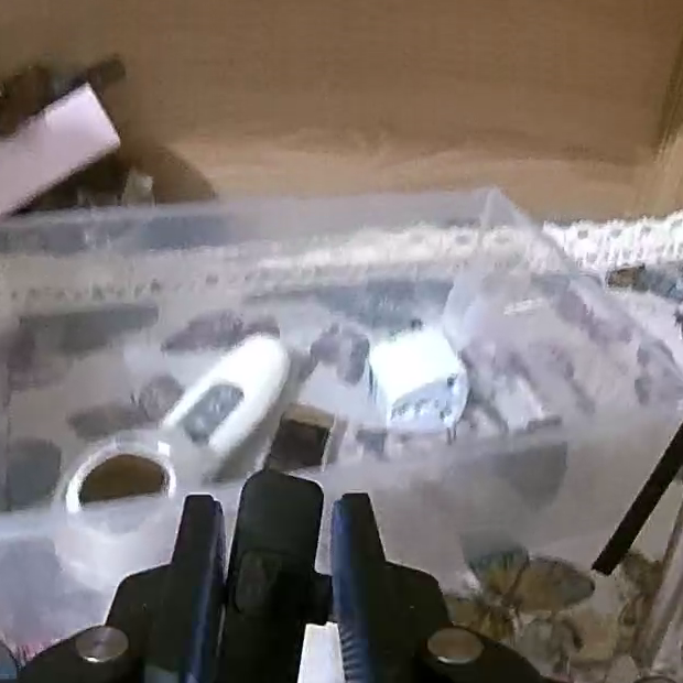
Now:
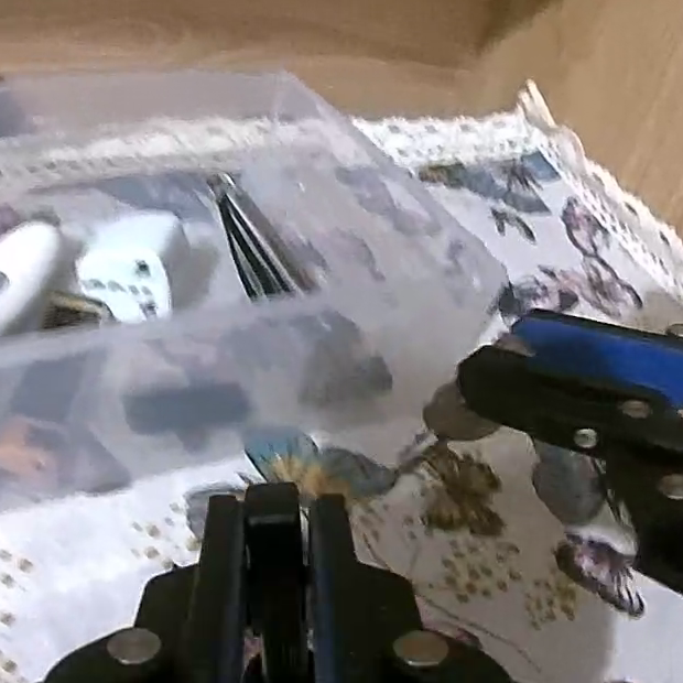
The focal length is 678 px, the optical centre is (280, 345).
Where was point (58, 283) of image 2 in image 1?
[288, 395]
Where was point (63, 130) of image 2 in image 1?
[277, 240]
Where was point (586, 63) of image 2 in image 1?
out of view
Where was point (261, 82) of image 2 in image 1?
[470, 198]
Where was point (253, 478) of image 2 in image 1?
[475, 588]
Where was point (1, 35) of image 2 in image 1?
[209, 142]
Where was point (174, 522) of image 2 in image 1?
hidden
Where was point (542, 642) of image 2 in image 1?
out of view
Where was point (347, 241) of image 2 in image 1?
[548, 352]
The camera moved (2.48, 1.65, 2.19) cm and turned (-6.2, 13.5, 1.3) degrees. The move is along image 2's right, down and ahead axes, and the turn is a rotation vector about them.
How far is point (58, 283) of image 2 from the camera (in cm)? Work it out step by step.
Match in image 1: (288, 395)
Lens distortion: too large to triangulate
Estimated depth ≈ 26.1 cm
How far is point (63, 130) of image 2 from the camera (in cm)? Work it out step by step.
Match in image 1: (277, 240)
Lens distortion: too large to triangulate
Estimated depth ≈ 30.1 cm
